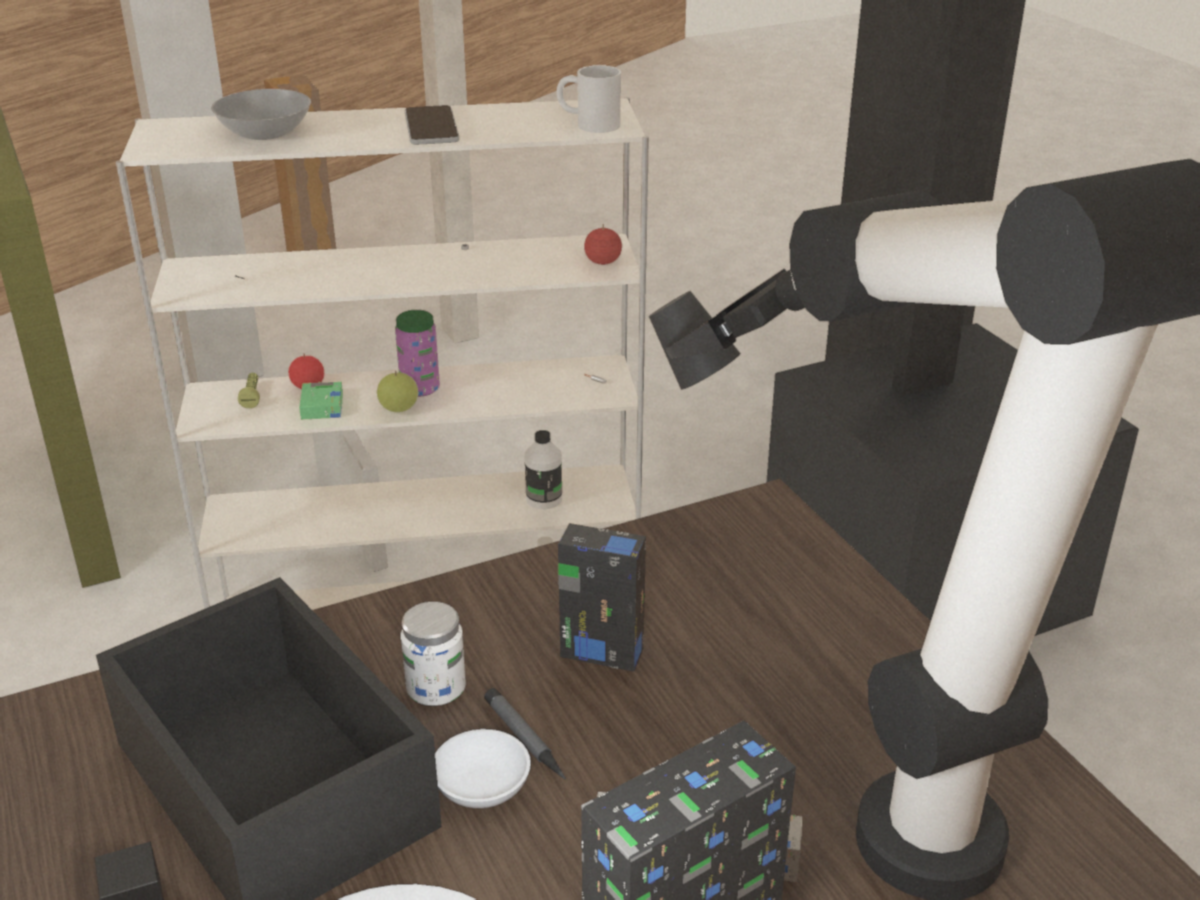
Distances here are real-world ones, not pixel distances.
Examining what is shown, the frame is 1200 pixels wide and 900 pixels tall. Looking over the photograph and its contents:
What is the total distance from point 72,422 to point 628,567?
1582mm

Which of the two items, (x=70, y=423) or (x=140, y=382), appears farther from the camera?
(x=140, y=382)

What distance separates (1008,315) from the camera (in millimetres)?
3833

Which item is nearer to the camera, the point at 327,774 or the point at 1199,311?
the point at 1199,311

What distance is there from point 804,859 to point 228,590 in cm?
178.8

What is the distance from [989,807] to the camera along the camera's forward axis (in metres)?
1.291

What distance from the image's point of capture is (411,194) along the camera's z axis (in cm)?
457.6

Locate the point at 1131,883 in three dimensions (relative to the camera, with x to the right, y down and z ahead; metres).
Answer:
(0.488, 0.398, 1.260)

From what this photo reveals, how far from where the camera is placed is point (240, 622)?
1.426 m

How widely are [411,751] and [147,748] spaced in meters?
0.263

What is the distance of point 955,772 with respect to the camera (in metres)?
1.191

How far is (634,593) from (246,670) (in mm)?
421

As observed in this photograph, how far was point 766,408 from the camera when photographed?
340.6 cm

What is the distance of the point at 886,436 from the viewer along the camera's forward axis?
2.460 meters

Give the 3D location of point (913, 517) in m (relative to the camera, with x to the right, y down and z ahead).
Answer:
(0.535, 0.115, 2.343)

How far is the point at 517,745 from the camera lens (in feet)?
4.495

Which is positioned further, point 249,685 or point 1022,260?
point 249,685

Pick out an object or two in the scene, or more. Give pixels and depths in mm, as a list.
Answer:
- block [129, 874]: 1206 mm
- box [601, 596]: 1458 mm
